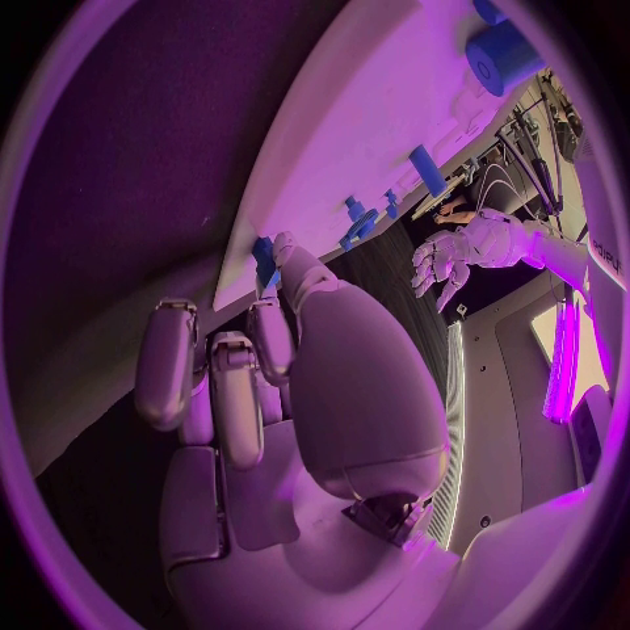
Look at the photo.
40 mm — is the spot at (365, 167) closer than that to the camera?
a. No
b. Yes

a. No

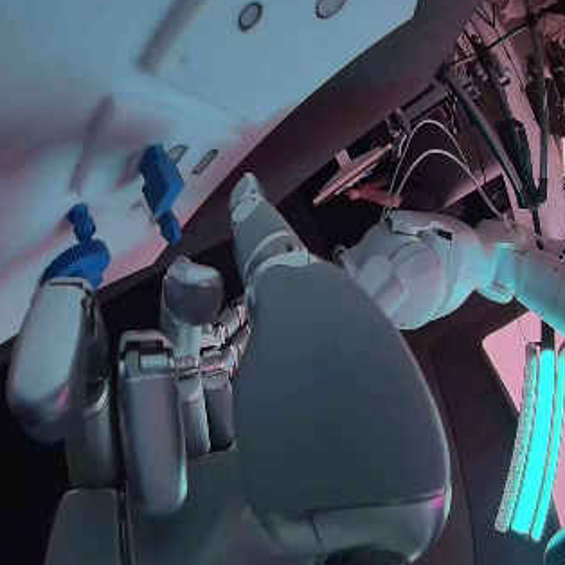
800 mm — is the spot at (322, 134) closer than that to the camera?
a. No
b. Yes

b. Yes

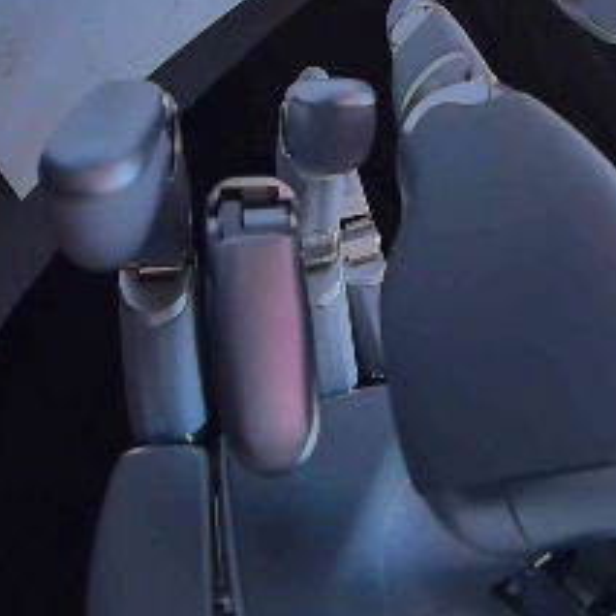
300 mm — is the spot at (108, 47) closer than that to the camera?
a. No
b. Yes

b. Yes

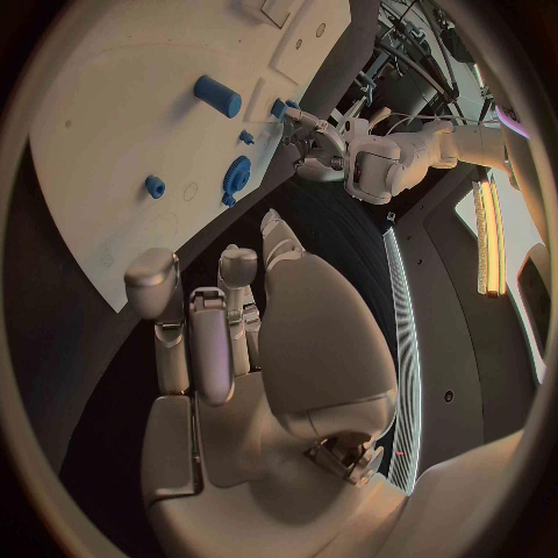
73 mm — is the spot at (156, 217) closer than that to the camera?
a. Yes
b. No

b. No

